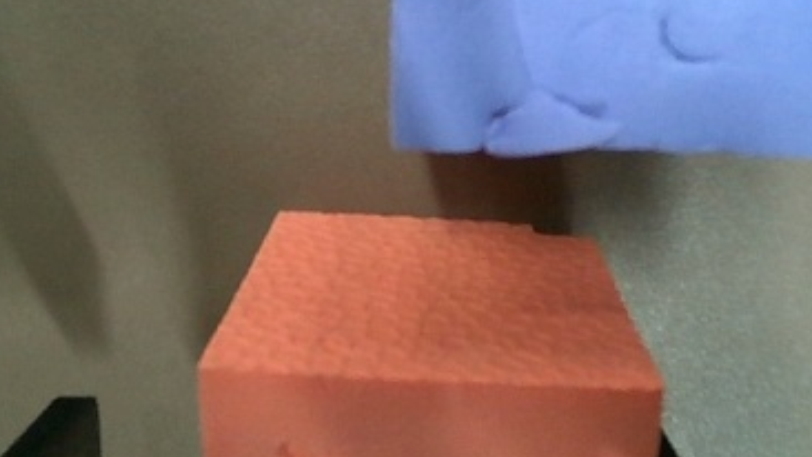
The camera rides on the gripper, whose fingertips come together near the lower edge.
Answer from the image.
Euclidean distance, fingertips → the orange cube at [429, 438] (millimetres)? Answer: Something like 60 millimetres.
